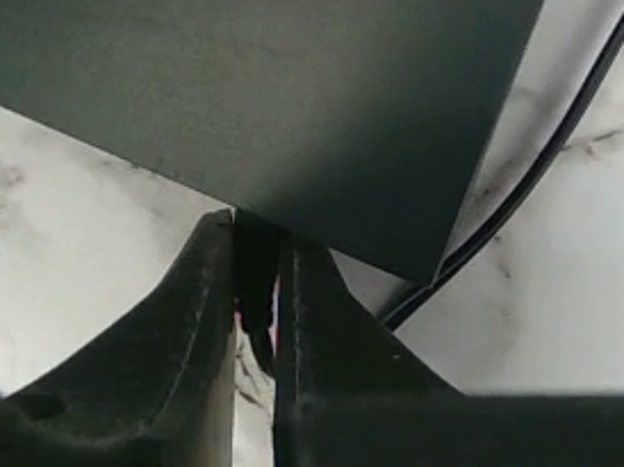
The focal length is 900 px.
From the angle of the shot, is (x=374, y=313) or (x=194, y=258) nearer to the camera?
(x=194, y=258)

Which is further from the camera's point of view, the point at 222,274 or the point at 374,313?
the point at 374,313

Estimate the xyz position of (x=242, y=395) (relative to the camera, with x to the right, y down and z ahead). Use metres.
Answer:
(-0.007, 0.015, 0.087)

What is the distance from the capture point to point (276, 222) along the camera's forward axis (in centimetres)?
12.6

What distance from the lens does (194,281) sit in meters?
0.114

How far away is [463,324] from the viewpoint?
0.492ft

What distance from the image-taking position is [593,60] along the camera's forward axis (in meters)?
0.126

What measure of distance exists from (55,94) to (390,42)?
0.048m

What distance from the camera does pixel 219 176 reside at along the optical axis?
124 mm

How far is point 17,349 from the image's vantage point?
0.613 ft

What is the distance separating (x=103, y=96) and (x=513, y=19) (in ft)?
0.184

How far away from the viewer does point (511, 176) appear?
0.137 m

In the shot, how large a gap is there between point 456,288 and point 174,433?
3.45 inches

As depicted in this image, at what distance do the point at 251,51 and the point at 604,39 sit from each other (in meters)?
0.050

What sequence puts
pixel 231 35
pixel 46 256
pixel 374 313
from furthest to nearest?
pixel 46 256 > pixel 374 313 > pixel 231 35

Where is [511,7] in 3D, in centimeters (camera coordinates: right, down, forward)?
(2.4, -2.7, 10.6)

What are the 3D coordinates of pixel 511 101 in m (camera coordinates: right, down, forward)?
(0.030, -0.020, 0.132)

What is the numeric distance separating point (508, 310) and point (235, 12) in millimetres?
67

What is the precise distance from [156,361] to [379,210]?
43 millimetres

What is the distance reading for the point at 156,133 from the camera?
0.123 meters

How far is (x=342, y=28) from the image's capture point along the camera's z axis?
111 mm

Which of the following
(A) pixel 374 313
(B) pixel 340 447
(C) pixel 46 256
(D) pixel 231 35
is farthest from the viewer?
(C) pixel 46 256

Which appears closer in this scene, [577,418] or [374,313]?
[577,418]
